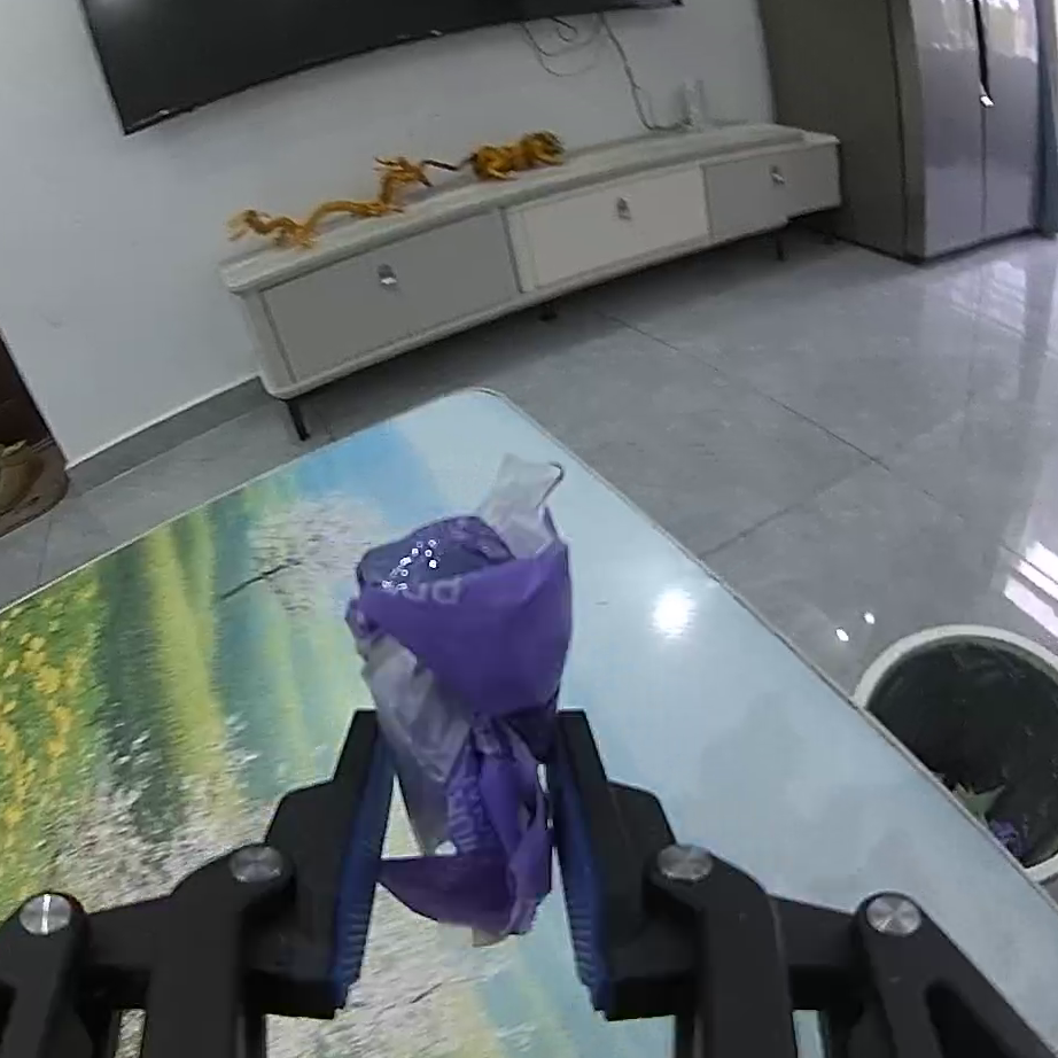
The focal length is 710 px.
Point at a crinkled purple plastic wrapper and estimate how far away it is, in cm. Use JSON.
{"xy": [458, 620], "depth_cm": 9.9}
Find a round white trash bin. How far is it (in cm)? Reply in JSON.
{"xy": [987, 707], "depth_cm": 52.0}
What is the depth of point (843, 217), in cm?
190.2
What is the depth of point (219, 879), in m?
0.07
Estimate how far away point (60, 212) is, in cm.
135.4
